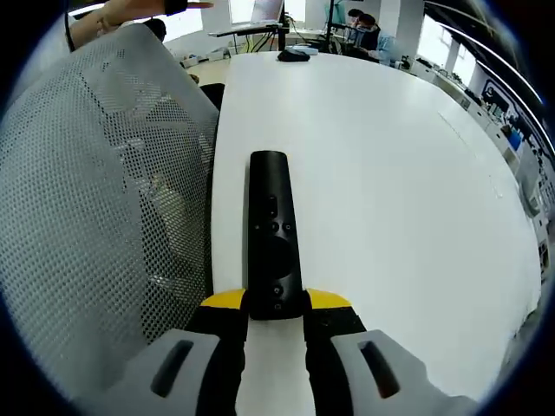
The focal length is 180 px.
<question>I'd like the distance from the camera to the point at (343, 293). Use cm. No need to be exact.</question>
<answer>13</answer>
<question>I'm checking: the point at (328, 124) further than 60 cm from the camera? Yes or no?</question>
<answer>no</answer>
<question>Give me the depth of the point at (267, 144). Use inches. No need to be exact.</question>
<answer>9</answer>
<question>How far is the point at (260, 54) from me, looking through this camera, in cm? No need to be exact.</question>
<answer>52</answer>
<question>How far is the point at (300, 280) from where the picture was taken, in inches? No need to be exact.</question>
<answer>5</answer>
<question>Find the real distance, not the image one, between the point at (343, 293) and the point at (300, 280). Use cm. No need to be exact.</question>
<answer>4</answer>
